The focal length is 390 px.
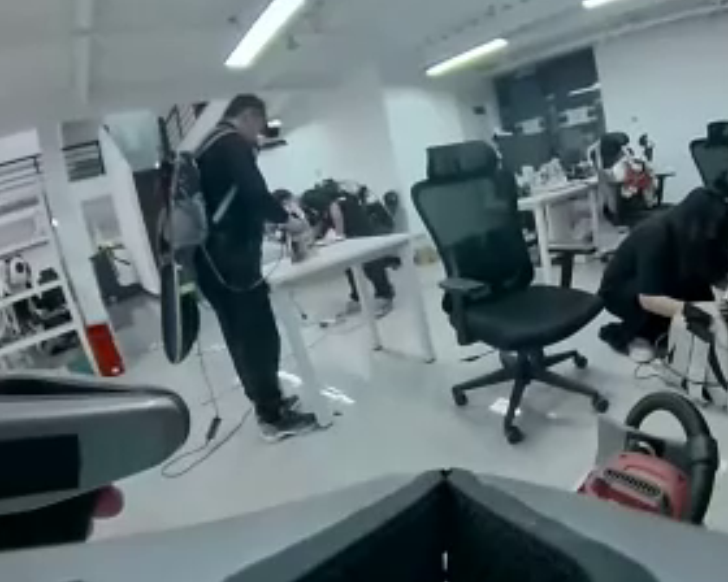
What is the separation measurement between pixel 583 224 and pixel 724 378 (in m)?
2.634

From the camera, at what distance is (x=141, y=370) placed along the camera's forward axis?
348.1cm

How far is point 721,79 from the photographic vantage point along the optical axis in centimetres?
291.1

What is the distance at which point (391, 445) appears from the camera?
5.122ft

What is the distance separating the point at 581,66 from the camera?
4.032 metres

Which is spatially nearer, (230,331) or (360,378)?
(230,331)

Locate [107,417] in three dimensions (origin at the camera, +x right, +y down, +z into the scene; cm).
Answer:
(-8.7, 4.2, 12.3)

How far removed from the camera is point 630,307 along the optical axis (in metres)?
1.546

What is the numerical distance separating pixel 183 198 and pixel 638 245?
1.908 meters

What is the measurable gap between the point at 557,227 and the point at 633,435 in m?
3.002

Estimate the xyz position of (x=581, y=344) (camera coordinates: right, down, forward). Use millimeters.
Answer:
(1148, 298, 1870)

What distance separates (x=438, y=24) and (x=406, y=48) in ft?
1.919

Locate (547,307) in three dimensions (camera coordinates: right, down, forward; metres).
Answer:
(0.693, 0.069, 1.377)

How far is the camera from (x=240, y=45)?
9.294ft

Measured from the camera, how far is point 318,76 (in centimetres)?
468.9

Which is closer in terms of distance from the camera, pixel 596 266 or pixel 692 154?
pixel 692 154

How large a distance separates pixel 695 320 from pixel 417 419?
1.206 meters

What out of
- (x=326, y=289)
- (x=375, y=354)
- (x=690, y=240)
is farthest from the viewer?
(x=326, y=289)

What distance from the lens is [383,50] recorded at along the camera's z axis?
428.6 cm

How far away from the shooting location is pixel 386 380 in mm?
2133

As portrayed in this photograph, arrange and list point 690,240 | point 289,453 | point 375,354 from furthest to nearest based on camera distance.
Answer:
1. point 375,354
2. point 289,453
3. point 690,240

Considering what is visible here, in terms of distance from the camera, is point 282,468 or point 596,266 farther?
point 596,266

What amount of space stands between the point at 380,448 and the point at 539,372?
729 millimetres
